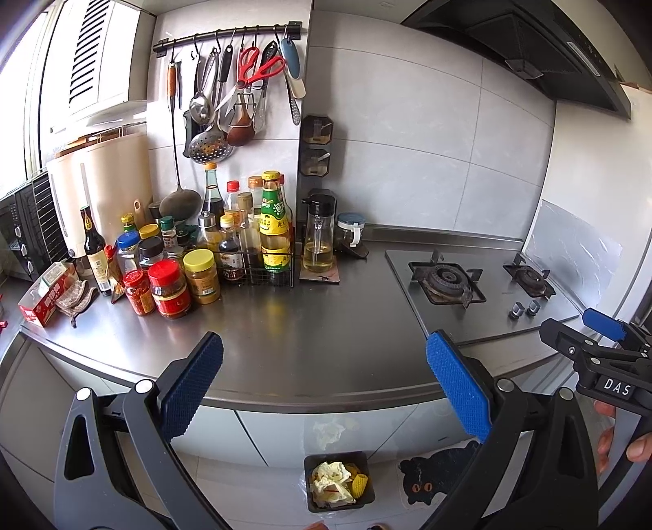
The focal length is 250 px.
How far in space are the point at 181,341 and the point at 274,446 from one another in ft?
1.324

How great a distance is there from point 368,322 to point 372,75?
68.9cm

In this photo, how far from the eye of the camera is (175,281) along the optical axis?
43.3cm

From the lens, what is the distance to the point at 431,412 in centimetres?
48.5

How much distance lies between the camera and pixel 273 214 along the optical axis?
1.667ft

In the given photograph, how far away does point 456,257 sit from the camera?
0.802 metres

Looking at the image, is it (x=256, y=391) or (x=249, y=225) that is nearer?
(x=256, y=391)

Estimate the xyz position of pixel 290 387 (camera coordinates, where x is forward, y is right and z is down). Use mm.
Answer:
(375, -60, 205)

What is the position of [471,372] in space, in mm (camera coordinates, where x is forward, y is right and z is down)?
(75, 54, 41)

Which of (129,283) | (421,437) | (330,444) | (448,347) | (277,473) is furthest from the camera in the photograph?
(277,473)

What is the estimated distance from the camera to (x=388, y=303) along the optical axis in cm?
58.1

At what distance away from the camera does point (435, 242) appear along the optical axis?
2.901 feet

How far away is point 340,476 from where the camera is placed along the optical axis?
1.777 ft

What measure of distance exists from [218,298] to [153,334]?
0.181 metres

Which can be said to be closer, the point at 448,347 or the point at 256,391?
the point at 448,347

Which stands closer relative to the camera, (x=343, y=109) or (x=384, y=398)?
(x=384, y=398)

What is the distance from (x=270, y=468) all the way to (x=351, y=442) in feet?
1.664

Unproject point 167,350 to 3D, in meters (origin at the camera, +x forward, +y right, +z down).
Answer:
(0.395, -0.310, 0.170)

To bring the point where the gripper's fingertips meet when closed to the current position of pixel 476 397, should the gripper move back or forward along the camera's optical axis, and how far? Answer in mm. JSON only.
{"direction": "back", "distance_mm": 65}

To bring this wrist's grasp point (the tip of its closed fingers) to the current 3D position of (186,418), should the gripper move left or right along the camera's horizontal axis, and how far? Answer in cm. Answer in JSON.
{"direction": "left", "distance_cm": 5.2}

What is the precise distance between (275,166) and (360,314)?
0.418 metres

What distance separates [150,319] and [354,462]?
0.717m

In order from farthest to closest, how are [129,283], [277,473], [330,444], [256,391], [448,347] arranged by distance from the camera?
1. [277,473]
2. [330,444]
3. [129,283]
4. [256,391]
5. [448,347]

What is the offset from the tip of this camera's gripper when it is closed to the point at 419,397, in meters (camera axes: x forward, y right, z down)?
(0.242, 0.162, 0.201)

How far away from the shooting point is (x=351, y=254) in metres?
0.764

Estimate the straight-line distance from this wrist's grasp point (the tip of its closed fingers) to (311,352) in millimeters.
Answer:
341

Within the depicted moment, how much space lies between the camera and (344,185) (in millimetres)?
772
